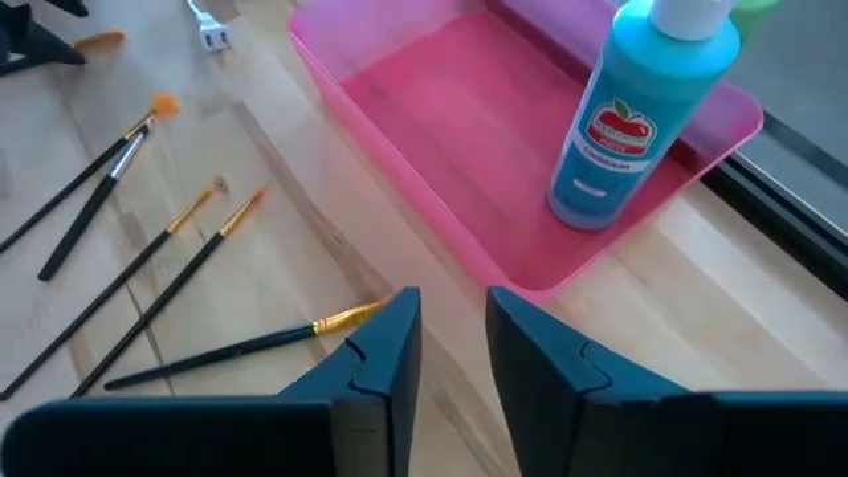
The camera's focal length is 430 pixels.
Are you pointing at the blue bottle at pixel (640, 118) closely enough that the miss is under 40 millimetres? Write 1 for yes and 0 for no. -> 0
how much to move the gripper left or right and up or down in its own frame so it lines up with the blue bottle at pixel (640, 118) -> right by 86 millimetres, up by 37 millimetres
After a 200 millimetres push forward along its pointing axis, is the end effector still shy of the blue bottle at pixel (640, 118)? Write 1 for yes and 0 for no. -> 0
